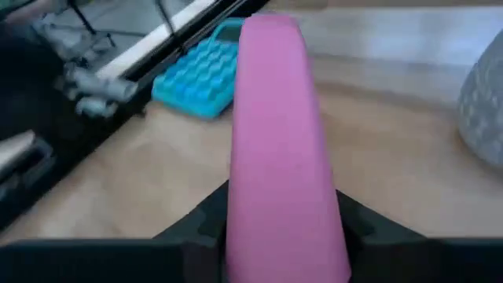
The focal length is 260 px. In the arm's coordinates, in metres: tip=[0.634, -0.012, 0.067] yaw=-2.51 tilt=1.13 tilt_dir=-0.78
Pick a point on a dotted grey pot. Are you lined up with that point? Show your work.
Dotted grey pot: pixel (481, 98)
Where the gripper would land if lowered straight down: (275, 185)
Offset right in the picture ≈ 0.113 m
Offset up in the picture ≈ 0.053 m
Picture right, in the arm's axes = (cos(yaw), sin(yaw)) = (cos(-2.51), sin(-2.51)) = (-0.807, -0.590)
Picture up, in the arm's axes = (-sin(yaw), cos(yaw)) = (0.590, -0.807)
Move = offset right × picture right + offset up × picture up = 0.113 × (-0.807, -0.590) + 0.053 × (0.590, -0.807) = (-0.060, -0.109) m
New position = tip + move = (0.634, -0.012) + (-0.060, -0.109) = (0.574, -0.121) m
Distance to move = √((-0.060)² + (-0.109)²) = 0.124 m
Lined up (within 0.02 m)? 0.124 ≥ 0.02, so no
